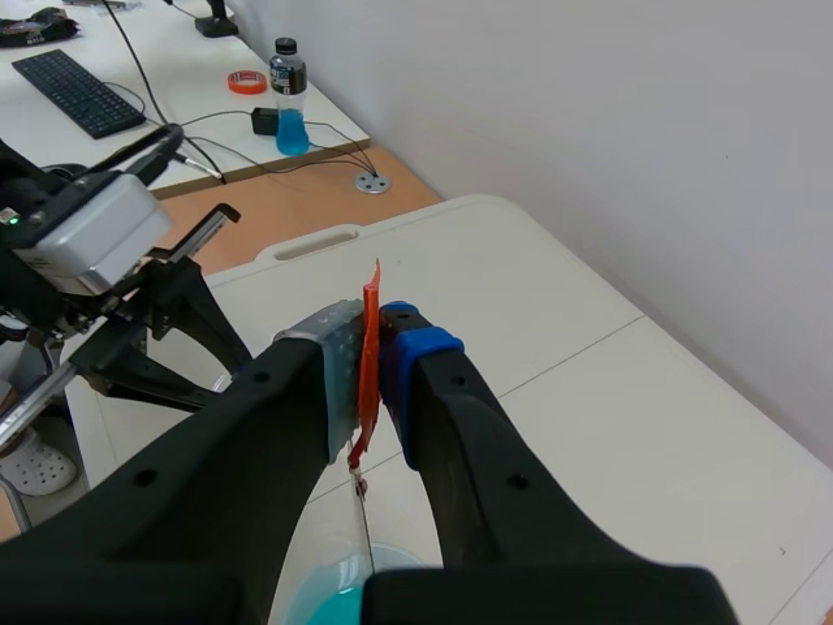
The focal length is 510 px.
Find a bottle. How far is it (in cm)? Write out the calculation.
Position in the image: (290, 99)
Endpoints: (285, 37), (295, 155)
Size in the image = sqrt((295 - 285)^2 + (155 - 37)^2) = 118 px
Real size: about 22.9 cm
Depth = focal length * real size / size in the image = 510 * 22.9 / 118 = 99.0 cm
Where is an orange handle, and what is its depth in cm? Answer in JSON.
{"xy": [371, 358], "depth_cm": 12.0}
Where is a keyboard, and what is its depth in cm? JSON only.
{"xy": [80, 87], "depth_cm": 113.1}
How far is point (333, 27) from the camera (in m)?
1.141
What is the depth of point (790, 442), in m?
0.486
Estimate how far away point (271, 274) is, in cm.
54.7
